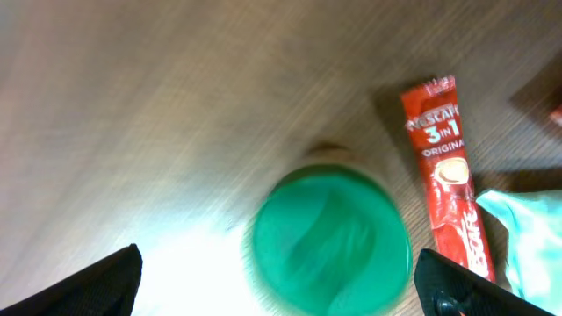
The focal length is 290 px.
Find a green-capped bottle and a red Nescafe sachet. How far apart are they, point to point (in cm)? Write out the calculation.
Green-capped bottle: at (332, 241), depth ≈ 11.4 cm
Red Nescafe sachet: at (443, 167), depth ≈ 15.9 cm
Gap across the image ≈ 7.6 cm
Depth gap = 15.9 - 11.4 = 4.5 cm
Straight-line distance = sqrt(gap across the image^2 + depth gap^2) = sqrt(7.6^2 + 4.5^2) = 8.8 cm
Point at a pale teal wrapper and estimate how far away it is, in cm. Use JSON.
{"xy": [531, 241], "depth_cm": 14.3}
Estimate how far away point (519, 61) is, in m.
0.16
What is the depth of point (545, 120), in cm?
16.0
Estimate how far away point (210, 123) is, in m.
0.21
